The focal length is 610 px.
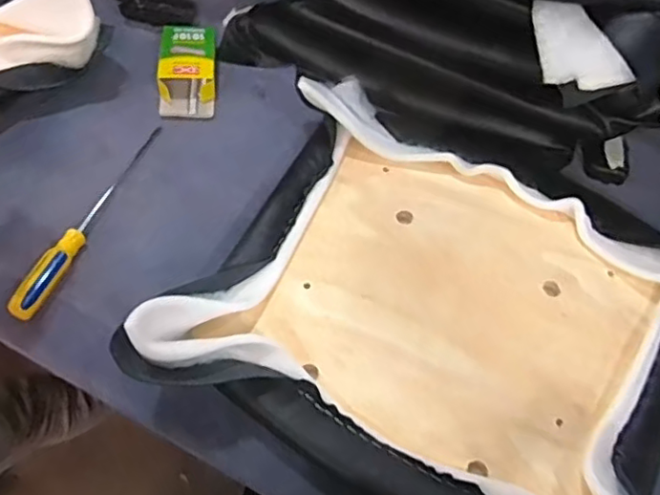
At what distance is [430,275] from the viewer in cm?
66.7

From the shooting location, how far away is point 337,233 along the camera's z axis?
68.7 cm

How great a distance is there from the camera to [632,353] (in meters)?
0.65

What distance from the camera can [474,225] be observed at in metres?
0.71

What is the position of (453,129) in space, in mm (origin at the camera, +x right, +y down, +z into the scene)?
(168, -163, 872)

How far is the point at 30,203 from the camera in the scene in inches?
27.66

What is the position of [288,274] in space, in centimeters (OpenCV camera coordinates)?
(-4.5, 2.9, 64.9)

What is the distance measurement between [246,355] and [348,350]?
4.01 inches

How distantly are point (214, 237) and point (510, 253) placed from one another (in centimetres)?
33.6

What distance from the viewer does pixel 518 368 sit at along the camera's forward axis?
62.1 cm

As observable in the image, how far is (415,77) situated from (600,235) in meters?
0.31

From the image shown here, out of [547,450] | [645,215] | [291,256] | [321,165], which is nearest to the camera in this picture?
[547,450]

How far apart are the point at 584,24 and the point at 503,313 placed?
300 mm

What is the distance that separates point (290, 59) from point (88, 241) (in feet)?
1.38

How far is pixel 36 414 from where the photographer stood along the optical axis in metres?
0.90

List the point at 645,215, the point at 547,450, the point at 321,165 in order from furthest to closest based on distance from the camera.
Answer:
the point at 645,215 → the point at 321,165 → the point at 547,450

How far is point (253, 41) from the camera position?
0.92m

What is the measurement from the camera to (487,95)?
2.604 ft

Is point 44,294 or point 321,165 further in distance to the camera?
point 321,165

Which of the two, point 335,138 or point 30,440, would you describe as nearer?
point 335,138

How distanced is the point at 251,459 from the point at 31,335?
0.27m

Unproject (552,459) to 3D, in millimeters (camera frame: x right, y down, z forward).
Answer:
(200, 193, 578)

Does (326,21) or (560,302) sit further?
(326,21)
